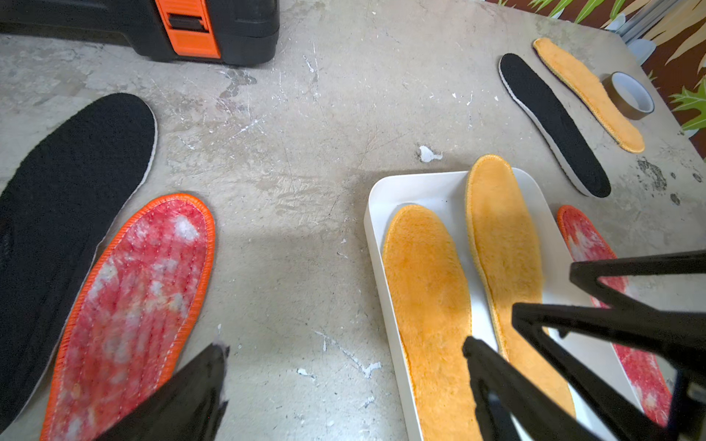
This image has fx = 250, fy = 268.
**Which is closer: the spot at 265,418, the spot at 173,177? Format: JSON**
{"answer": "spot at 265,418"}

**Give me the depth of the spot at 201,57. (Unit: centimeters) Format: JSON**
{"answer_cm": 23.4}

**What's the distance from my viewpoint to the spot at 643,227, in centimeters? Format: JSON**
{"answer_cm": 33.2}

